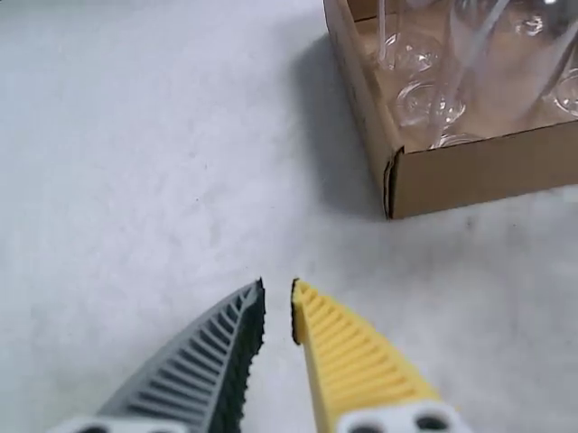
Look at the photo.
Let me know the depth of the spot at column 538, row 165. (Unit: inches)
7in.
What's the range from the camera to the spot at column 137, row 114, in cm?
25cm.
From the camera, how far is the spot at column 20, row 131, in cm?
26cm.
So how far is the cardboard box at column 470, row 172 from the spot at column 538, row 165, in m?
0.03m.
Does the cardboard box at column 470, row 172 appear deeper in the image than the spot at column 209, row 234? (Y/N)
N.
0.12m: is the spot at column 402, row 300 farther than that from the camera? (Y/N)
Y.
